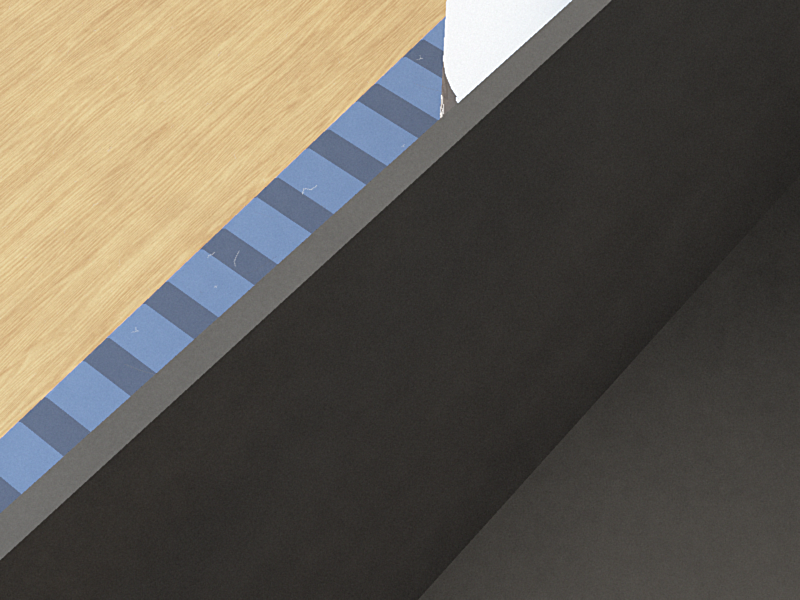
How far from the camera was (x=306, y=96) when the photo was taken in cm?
150.6

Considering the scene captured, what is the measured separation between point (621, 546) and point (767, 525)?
0.047 meters

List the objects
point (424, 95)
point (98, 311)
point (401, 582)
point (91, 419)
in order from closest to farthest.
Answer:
point (401, 582)
point (91, 419)
point (424, 95)
point (98, 311)

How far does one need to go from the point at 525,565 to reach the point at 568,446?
0.043 meters

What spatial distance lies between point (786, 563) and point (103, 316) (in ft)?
3.384

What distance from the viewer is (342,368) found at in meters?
0.239

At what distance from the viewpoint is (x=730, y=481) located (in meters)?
0.424

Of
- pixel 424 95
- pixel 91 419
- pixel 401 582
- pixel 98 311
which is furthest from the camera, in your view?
pixel 98 311

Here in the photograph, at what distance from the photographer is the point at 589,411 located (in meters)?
0.436

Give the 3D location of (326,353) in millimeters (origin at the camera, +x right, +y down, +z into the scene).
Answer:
(-13, 9, 228)

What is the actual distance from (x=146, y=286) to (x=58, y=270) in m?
0.095

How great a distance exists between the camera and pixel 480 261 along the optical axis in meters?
0.264

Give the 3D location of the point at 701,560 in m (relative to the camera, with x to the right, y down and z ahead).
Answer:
(0.093, 0.080, 0.409)

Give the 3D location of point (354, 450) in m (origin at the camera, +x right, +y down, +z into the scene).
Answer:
(-0.009, 0.031, 0.271)

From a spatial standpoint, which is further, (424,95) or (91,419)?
(424,95)

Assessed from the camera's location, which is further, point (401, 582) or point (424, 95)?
point (424, 95)

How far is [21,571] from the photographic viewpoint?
18.7 centimetres

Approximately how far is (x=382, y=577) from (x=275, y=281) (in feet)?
0.546

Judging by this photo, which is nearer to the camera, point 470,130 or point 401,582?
point 470,130

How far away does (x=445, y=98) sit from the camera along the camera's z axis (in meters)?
0.375

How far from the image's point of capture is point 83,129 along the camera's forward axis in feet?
4.846

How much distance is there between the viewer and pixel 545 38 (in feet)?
0.758

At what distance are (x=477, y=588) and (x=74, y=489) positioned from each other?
0.778ft
